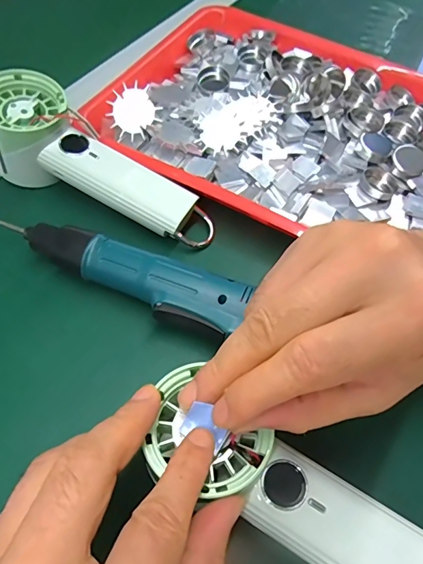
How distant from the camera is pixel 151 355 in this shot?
0.283 meters

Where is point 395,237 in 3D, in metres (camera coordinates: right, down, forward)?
(0.069, -0.017, 0.163)

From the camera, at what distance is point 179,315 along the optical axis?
267 mm

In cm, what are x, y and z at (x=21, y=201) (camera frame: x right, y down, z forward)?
(-15.1, -6.3, 34.2)

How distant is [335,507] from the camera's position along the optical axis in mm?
197

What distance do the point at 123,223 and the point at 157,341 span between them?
9.9cm

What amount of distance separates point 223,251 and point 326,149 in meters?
0.135

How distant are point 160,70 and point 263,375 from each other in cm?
37.7

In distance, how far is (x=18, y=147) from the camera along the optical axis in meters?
0.316

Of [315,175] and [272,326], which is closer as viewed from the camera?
[272,326]

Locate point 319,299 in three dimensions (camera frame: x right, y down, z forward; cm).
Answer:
(4.2, 0.7, 16.6)

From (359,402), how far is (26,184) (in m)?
0.297

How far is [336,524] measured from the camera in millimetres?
193

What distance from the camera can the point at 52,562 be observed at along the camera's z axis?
12.1 cm

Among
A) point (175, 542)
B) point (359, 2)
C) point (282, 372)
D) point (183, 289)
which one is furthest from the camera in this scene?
point (359, 2)

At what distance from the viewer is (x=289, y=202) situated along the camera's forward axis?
1.130 feet

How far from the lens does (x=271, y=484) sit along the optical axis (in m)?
0.200

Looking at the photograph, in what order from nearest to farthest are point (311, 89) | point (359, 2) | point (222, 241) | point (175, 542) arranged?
point (175, 542)
point (222, 241)
point (311, 89)
point (359, 2)

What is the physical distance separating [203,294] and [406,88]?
31.7 cm

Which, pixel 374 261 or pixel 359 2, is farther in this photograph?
pixel 359 2

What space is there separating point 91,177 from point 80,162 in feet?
0.047

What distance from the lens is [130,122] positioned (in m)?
0.353

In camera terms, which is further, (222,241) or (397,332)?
(222,241)
